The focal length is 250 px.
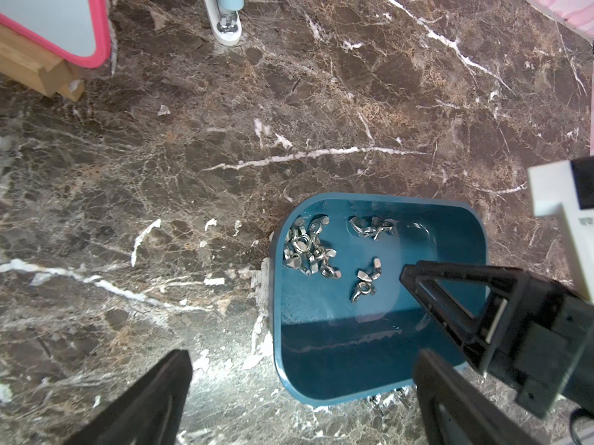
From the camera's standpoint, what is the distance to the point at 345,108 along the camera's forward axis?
0.285 meters

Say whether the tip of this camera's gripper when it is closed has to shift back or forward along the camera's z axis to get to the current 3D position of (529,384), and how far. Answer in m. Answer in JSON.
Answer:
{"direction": "forward", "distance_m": 0.037}

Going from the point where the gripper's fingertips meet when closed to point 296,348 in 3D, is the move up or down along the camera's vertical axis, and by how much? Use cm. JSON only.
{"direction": "down", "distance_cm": 7.1}

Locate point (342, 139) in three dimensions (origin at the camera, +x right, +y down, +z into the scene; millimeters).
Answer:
(52, -89, 283)

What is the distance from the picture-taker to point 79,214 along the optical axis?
20.1 centimetres

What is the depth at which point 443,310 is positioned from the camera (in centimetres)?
18.3

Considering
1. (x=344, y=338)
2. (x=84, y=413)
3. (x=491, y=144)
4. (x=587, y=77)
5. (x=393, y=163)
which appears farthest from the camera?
(x=587, y=77)

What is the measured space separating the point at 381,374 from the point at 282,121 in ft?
0.843

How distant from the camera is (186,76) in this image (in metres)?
0.228

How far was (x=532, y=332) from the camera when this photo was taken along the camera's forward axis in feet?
0.436

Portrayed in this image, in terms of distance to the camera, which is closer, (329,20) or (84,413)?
(84,413)

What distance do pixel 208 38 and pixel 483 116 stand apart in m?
0.385

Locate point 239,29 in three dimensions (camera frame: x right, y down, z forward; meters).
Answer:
(-0.054, -0.173, 0.237)

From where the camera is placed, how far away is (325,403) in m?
0.201

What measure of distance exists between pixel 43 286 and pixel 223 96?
0.206 metres

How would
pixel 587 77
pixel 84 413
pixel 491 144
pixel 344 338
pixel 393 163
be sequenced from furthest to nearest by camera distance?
pixel 587 77
pixel 491 144
pixel 393 163
pixel 344 338
pixel 84 413

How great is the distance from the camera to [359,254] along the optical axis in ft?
0.936

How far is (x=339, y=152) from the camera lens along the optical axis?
0.281 m

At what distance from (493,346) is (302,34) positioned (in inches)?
12.08

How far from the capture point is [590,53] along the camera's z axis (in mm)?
477

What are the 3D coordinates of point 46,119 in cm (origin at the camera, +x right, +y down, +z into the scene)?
(-19.2, -7.5, 19.5)

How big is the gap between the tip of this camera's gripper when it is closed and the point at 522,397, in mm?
134

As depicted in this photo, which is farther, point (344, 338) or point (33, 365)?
point (344, 338)

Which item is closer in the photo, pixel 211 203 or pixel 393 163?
pixel 211 203

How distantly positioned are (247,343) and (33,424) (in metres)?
0.163

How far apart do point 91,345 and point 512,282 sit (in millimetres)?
306

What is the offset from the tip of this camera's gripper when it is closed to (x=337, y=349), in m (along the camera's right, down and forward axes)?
(0.042, 0.080, 0.176)
